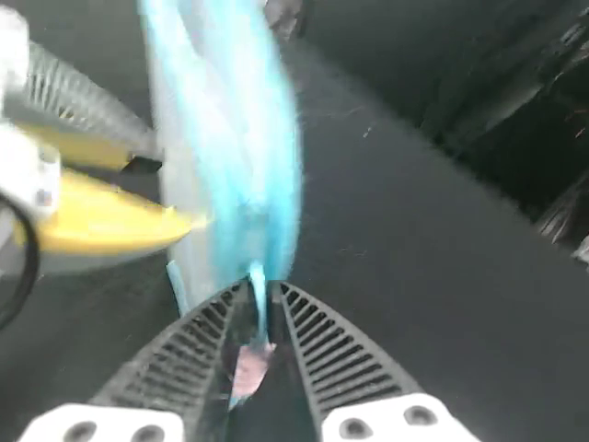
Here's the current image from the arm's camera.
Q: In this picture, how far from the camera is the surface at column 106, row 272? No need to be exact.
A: Measured from the camera, the surface at column 106, row 272 is 29 centimetres away.
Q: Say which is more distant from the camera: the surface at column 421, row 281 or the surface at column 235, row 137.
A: Of the surface at column 421, row 281 and the surface at column 235, row 137, the more remote from the camera is the surface at column 421, row 281.
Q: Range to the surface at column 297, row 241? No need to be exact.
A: From the viewpoint of this photo, the surface at column 297, row 241 is 35 centimetres away.
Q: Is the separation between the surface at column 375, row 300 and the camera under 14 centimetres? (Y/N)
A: N.
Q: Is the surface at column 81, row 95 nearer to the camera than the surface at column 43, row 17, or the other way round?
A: Measured from the camera, the closer of the surface at column 43, row 17 and the surface at column 81, row 95 is the surface at column 81, row 95.
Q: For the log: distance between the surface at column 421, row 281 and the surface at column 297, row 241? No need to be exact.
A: The Euclidean distance from the surface at column 421, row 281 to the surface at column 297, row 241 measures 11 centimetres.
